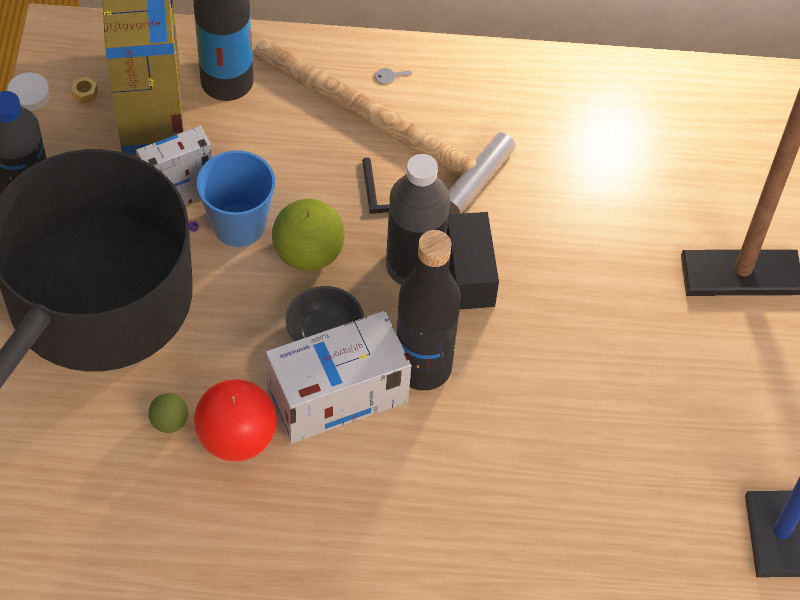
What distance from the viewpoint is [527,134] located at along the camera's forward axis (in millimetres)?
2049

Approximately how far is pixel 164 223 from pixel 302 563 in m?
0.405

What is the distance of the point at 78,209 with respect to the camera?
1.953 m

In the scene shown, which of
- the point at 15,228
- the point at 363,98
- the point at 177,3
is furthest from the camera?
the point at 177,3

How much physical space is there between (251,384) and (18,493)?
25.3cm

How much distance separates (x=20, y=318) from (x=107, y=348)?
0.299ft

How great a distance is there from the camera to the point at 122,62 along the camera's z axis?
1865 mm

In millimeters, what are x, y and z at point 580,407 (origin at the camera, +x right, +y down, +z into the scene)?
(184, 110, 1872)

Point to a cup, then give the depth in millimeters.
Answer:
[236, 196], 1974 millimeters

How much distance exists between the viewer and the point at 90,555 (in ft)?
5.804

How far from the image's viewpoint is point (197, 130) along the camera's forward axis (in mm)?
1920

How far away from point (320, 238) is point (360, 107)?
208mm

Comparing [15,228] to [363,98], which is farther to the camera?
[363,98]

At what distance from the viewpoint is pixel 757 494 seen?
1812 millimetres

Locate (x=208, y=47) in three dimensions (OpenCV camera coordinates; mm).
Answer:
(-207, -273, 1982)

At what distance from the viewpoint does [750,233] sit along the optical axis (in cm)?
188.2

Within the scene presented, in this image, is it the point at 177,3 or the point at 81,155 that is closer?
the point at 81,155

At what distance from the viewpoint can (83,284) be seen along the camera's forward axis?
6.304 ft
